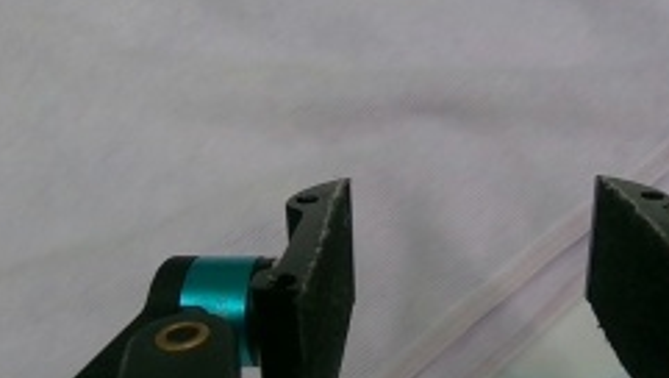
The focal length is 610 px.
Input: For my depth test, please say which of the spot at pixel (315, 296) and the spot at pixel (453, 20) is the farther object.
Output: spot at pixel (453, 20)
Input: Which one is deeper in the image, the spot at pixel (190, 321) or the spot at pixel (359, 265)?
Output: spot at pixel (359, 265)
Input: depth from camera for the spot at pixel (245, 296)
(in inches) Number only.
Output: 3.1
Input: What depth would a depth sensor at the camera report for the spot at pixel (276, 351) (inches)? Number only.
Output: 2.9
Input: how far apart the spot at pixel (245, 296) and the spot at pixel (159, 118)
(in inches) Number only.
Output: 5.8
Input: Now find how far the spot at pixel (315, 296) is from the spot at pixel (359, 265). (in inches) Number only.
Output: 3.7
Input: need distance the spot at pixel (453, 20) to the spot at pixel (190, 321)
(in inches) Number only.
Output: 6.6
Input: Can you tell how far the spot at pixel (159, 118) is from the camera (inches)? Number only.
Output: 8.4
